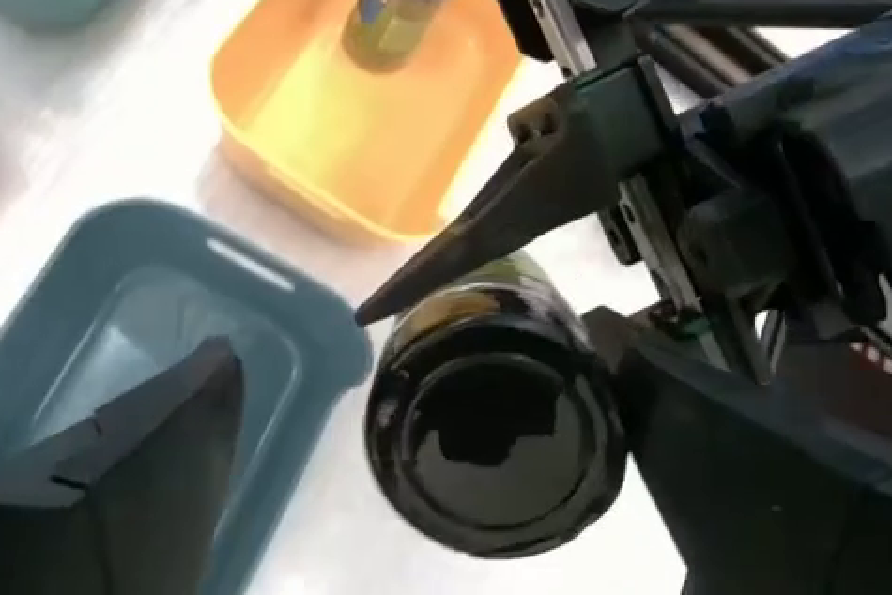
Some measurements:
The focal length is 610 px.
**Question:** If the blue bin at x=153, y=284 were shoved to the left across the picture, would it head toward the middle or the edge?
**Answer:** the edge

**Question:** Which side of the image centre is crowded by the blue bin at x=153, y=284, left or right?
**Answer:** left

